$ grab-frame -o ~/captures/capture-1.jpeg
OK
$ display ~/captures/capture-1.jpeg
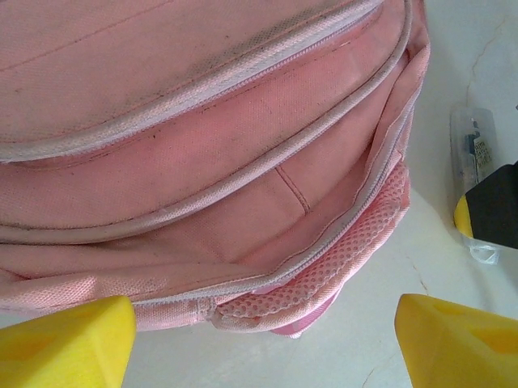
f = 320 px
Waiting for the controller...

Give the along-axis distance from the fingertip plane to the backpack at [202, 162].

around 4.8 centimeters

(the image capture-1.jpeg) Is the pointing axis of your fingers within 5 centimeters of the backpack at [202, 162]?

yes

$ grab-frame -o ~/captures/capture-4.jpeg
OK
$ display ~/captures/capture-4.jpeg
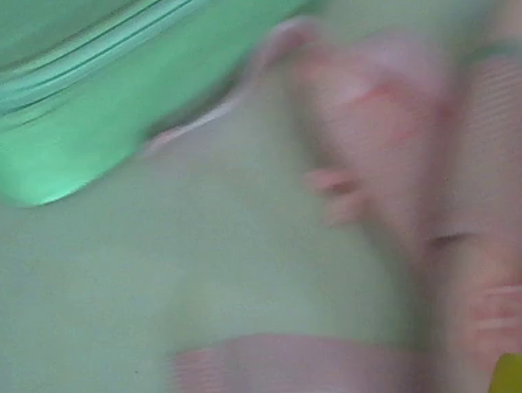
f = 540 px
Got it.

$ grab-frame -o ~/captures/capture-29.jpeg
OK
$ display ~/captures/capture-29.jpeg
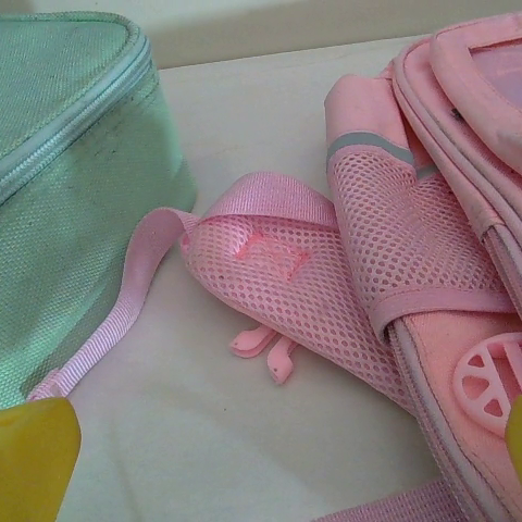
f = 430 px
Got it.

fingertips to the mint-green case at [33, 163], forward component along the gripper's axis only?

around 7.3 centimeters

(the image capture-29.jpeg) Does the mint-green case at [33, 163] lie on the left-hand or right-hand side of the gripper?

left

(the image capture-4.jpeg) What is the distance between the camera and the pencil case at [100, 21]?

around 17.5 centimeters

